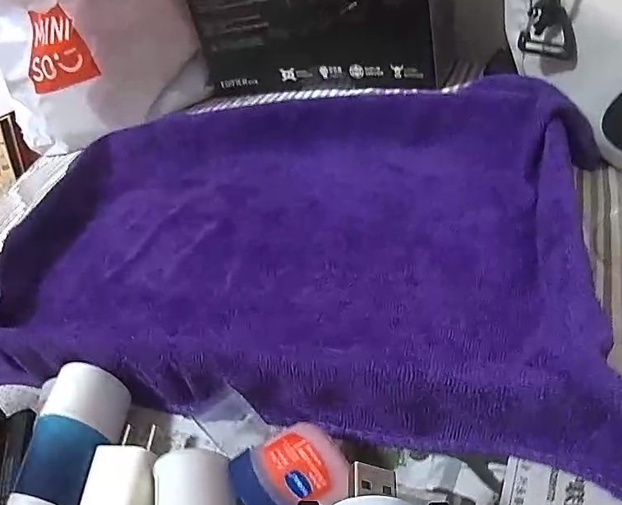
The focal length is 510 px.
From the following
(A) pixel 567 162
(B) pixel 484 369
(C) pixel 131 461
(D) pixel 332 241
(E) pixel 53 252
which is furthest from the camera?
(E) pixel 53 252

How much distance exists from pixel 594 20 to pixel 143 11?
0.35 metres

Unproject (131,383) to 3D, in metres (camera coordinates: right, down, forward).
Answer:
(-0.074, 0.050, 0.194)

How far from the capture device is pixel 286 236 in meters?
0.27

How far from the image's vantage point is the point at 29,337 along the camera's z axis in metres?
0.21

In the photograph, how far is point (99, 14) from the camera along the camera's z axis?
0.37 meters

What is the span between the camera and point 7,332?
0.728 ft

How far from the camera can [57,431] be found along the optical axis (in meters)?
0.17

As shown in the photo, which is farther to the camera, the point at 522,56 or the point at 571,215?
the point at 522,56

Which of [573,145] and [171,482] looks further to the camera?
[573,145]

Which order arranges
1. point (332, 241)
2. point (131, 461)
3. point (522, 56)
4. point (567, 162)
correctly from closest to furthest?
point (131, 461) < point (567, 162) < point (332, 241) < point (522, 56)

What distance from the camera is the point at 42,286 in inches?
11.98

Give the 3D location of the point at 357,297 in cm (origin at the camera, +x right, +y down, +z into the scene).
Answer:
(2.0, 2.0, 22.1)

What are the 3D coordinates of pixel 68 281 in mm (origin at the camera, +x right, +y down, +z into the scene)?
(-154, 10, 298)

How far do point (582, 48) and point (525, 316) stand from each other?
6.50 inches

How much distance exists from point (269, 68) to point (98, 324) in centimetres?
28.4

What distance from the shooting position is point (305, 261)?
24.8cm

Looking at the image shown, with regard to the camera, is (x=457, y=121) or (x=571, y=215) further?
(x=457, y=121)

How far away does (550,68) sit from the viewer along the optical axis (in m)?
0.26

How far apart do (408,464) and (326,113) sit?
23.1 cm

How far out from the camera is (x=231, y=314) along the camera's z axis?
9.14 inches

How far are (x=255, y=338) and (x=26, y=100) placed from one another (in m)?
0.43

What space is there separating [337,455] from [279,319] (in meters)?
0.08
